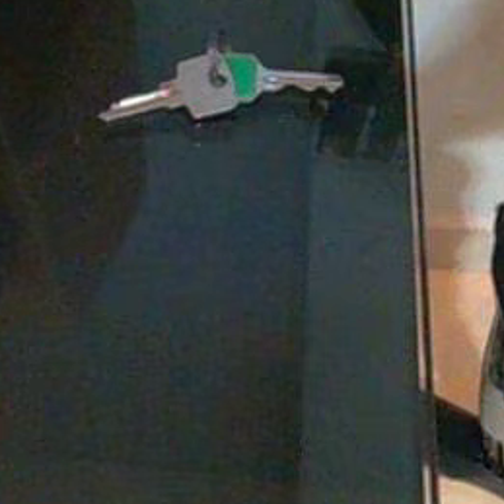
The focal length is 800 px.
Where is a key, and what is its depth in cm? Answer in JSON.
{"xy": [201, 86], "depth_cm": 31.0}
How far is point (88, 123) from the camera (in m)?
0.310
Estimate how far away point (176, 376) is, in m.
0.258
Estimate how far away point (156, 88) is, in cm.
31.8
